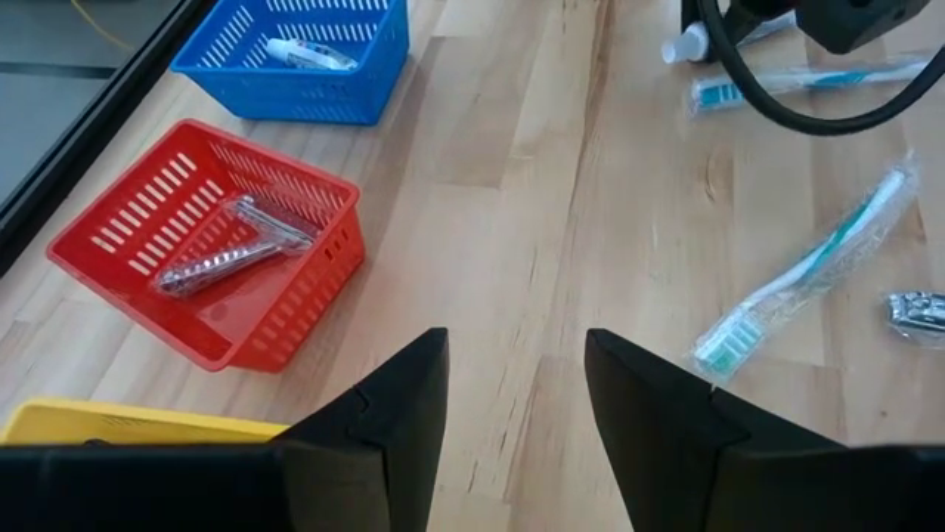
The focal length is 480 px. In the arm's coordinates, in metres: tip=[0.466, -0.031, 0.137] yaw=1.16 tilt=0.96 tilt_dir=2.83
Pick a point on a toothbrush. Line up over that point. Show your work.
Toothbrush: at (733, 339)
Going straight down, the gripper lands at: (539, 478)
Gap right in the picture ≈ 0.097 m
Gap up in the picture ≈ 0.056 m
Picture right, in the arm's axes = (cos(yaw), sin(yaw)) = (cos(1.16), sin(1.16)) = (0.399, 0.917)
Picture up, in the arm's axes = (-sin(yaw), cos(yaw)) = (-0.917, 0.399)
Move = gap right × picture right + gap up × picture up = 0.097 × (0.399, 0.917) + 0.056 × (-0.917, 0.399) = (-0.013, 0.111) m
Target = tip + move = (0.466, -0.031) + (-0.013, 0.111) = (0.453, 0.080) m
Distance to move = √((-0.013)² + 0.111²) = 0.112 m
Already lined up (within 0.02 m)? 0.112 ≥ 0.02, so no
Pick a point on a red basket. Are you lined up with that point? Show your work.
Red basket: at (155, 222)
Going straight down, the gripper lands at: (539, 478)
Gap right in the picture ≈ -0.232 m
Gap up in the picture ≈ 0.150 m
Picture right, in the arm's axes = (cos(yaw), sin(yaw)) = (cos(1.16), sin(1.16)) = (0.399, 0.917)
Picture up, in the arm's axes = (-sin(yaw), cos(yaw)) = (-0.917, 0.399)
Move = gap right × picture right + gap up × picture up = -0.232 × (0.399, 0.917) + 0.150 × (-0.917, 0.399) = (-0.230, -0.153) m
Target = tip + move = (0.466, -0.031) + (-0.230, -0.153) = (0.236, -0.184) m
Distance to move = √((-0.230)² + (-0.153)²) = 0.276 m
Lined up (within 0.02 m)? 0.276 ≥ 0.02, so no
